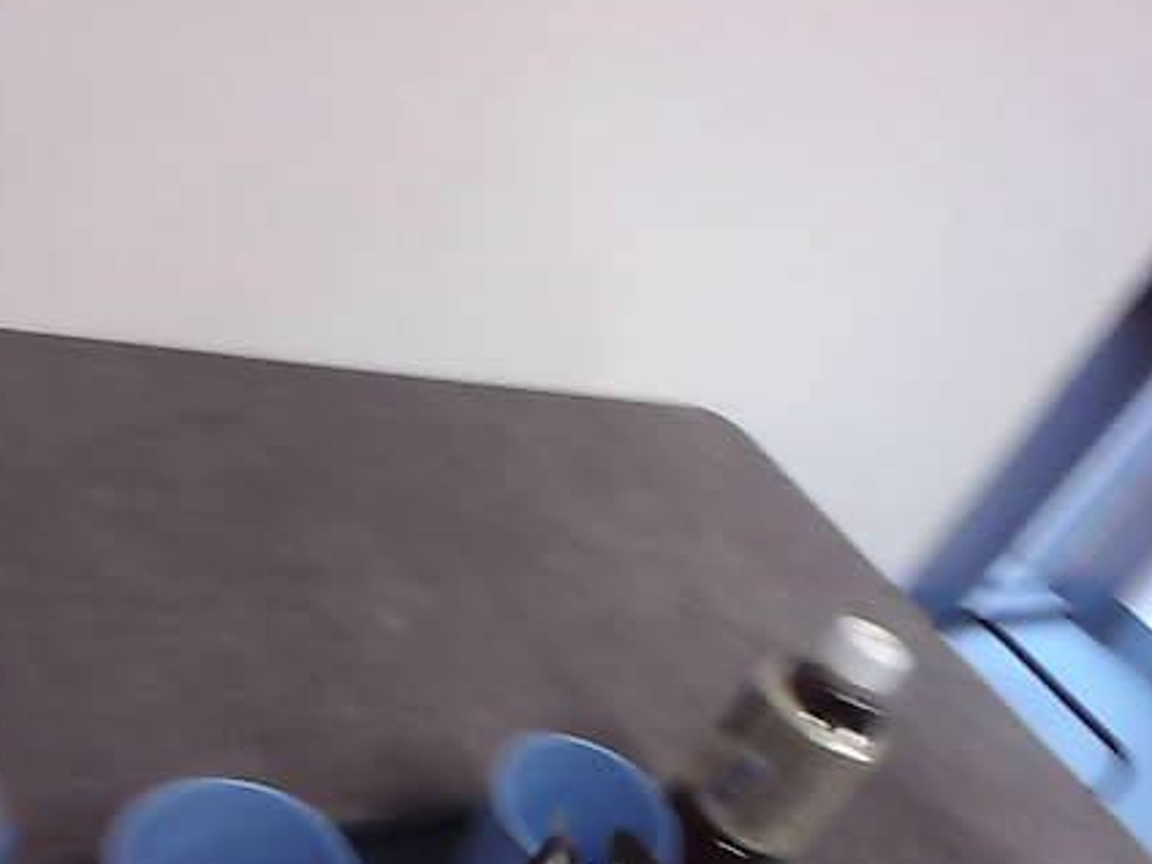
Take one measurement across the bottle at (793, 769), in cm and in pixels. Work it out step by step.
Physical size ~ 6.6 cm
Edges: (727, 717), (840, 806)
Apparent size = sqrt((840 - 727)**2 + (806 - 717)**2) = 144 px
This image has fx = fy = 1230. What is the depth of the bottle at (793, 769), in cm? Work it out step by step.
Distance from the camera = focal length * physical size / apparent size = 1230 * 6.6 / 144 = 56.4 cm
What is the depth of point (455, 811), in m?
0.653
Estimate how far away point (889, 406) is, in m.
1.505
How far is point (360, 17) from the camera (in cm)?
76.7
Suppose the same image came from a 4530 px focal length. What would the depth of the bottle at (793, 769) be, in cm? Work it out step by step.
Distance from the camera = focal length * physical size / apparent size = 4530 * 6.6 / 144 = 207.6 cm
